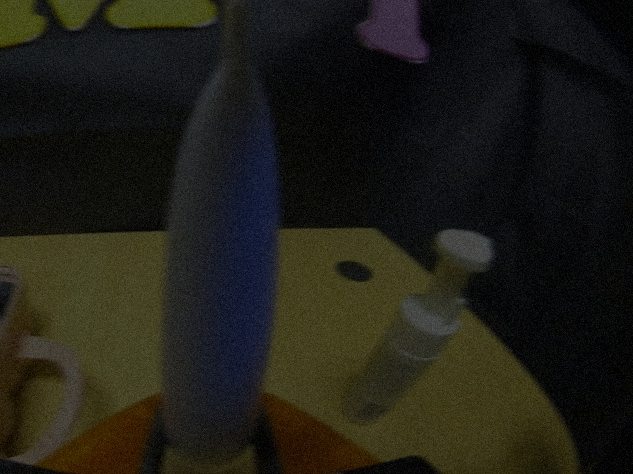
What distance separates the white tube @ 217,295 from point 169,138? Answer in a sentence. The distance from the white tube @ 217,295 to point 169,138 is 41 cm.
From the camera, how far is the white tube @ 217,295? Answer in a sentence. Measured from the camera, the white tube @ 217,295 is 7 cm away.
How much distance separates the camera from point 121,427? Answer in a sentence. The camera's distance to point 121,427 comes out to 8 cm.
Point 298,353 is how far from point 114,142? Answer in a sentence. In the real scene, point 114,142 and point 298,353 are separated by 38 cm, point to point.
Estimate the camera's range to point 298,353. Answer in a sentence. The camera's distance to point 298,353 comes out to 29 cm.
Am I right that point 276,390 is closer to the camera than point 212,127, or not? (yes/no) No.
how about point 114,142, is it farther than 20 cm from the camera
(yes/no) Yes.
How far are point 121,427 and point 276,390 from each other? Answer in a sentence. Point 121,427 and point 276,390 sit about 17 cm from each other.
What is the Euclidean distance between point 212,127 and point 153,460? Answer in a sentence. Point 153,460 lies at a distance from point 212,127 of about 11 cm.
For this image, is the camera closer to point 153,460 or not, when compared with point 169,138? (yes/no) Yes.
